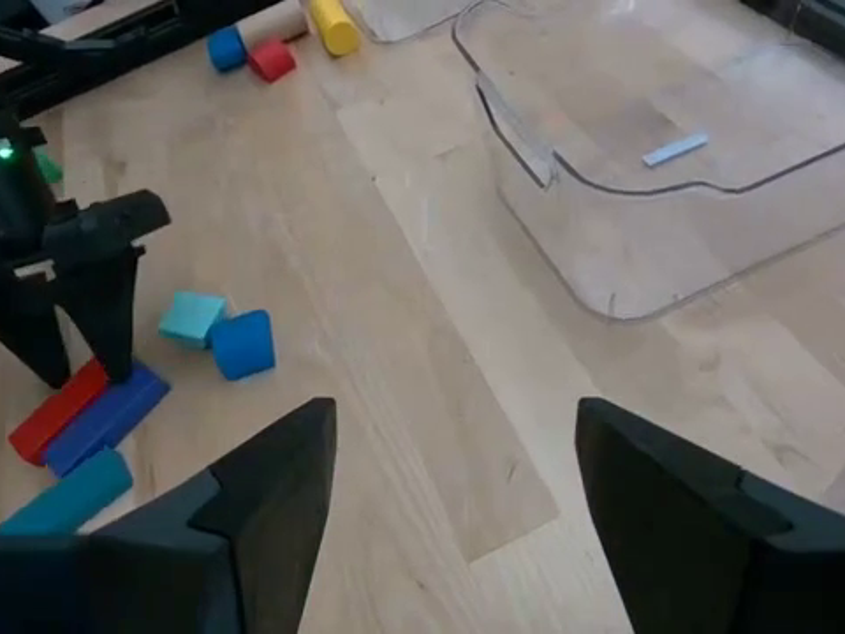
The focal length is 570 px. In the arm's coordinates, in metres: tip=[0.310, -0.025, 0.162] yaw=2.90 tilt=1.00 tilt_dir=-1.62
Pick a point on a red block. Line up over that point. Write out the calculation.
Red block: at (85, 388)
Spot straight below the gripper: (541, 584)
Offset right in the picture ≈ -0.253 m
Offset up in the picture ≈ 0.114 m
Picture right, in the arm's axes = (cos(yaw), sin(yaw)) = (cos(2.90), sin(2.90)) = (-0.971, 0.239)
Picture up, in the arm's axes = (-sin(yaw), cos(yaw)) = (-0.239, -0.971)
Move = offset right × picture right + offset up × picture up = -0.253 × (-0.971, 0.239) + 0.114 × (-0.239, -0.971) = (0.218, -0.171) m
New position = tip + move = (0.310, -0.025) + (0.218, -0.171) = (0.528, -0.196) m
Distance to move = √(0.218² + (-0.171)²) = 0.277 m
Lined up before moving (within 0.02 m)? 0.277 ≥ 0.02, so no
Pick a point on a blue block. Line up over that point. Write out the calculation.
Blue block: at (115, 412)
Spot straight below the gripper: (541, 584)
Offset right in the picture ≈ -0.226 m
Offset up in the picture ≈ 0.095 m
Picture right, in the arm's axes = (cos(yaw), sin(yaw)) = (cos(2.90), sin(2.90)) = (-0.971, 0.239)
Picture up, in the arm's axes = (-sin(yaw), cos(yaw)) = (-0.239, -0.971)
Move = offset right × picture right + offset up × picture up = -0.226 × (-0.971, 0.239) + 0.095 × (-0.239, -0.971) = (0.197, -0.146) m
New position = tip + move = (0.310, -0.025) + (0.197, -0.146) = (0.507, -0.171) m
Distance to move = √(0.197² + (-0.146)²) = 0.245 m
Lined up before moving (within 0.02 m)? 0.245 ≥ 0.02, so no
